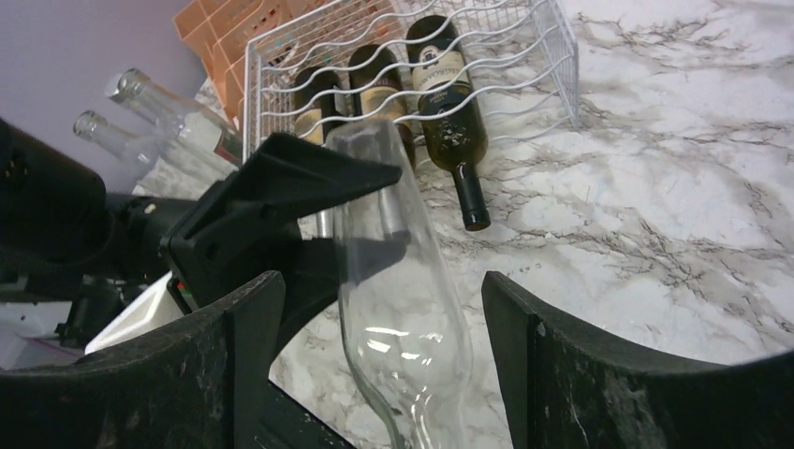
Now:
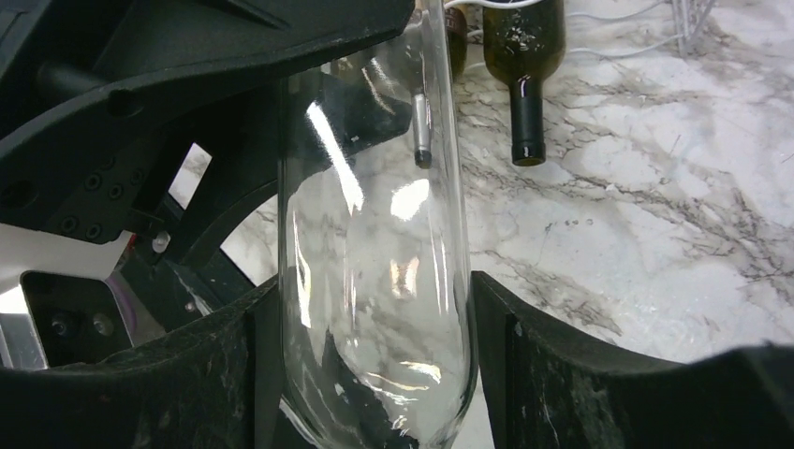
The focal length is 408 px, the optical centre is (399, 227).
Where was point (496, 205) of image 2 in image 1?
[462, 267]
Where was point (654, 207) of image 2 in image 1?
[585, 244]
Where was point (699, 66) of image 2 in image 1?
[590, 135]
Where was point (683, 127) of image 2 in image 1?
[591, 180]
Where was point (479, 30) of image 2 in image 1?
[422, 135]
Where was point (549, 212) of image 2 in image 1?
[505, 264]
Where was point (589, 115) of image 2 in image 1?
[519, 183]
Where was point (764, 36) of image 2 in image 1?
[628, 108]
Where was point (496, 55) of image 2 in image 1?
[438, 151]
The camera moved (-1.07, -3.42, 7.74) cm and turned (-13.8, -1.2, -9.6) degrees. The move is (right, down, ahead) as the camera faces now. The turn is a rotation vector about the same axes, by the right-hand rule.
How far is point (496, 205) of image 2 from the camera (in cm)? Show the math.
Match in image 1: (462, 267)
Lens distortion: small
Corrected for the turn = (462, 267) rotated by (13.8, 1.2, 9.6) degrees = (472, 179)
Parallax in y = 179 - 205 = -26 px
Pixels from centre = 179 - 227 = -48 px
Depth = (focal length · move down - pixels from centre · move ahead) / parallax = (408 · (-3.42) - (-48) · 7.74) / (-26) = (-1395.36 - (-371.52)) / (-26) = -1023.84 / (-26) = 39.4 cm
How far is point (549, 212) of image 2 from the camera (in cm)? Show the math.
Match in image 1: (505, 264)
Lens distortion: small
Corrected for the turn = (505, 264) rotated by (13.8, 1.2, 9.6) degrees = (515, 184)
Parallax in x = 515 - 549 = -34 px
Pixels from centre = 515 - 399 = 116 px
Depth = (focal length · move right - pixels from centre · move ahead) / parallax = (408 · (-1.07) - 116 · 7.74) / (-34) = (-436.56 - 897.84) / (-34) = -1334.4 / (-34) = 39.2 cm
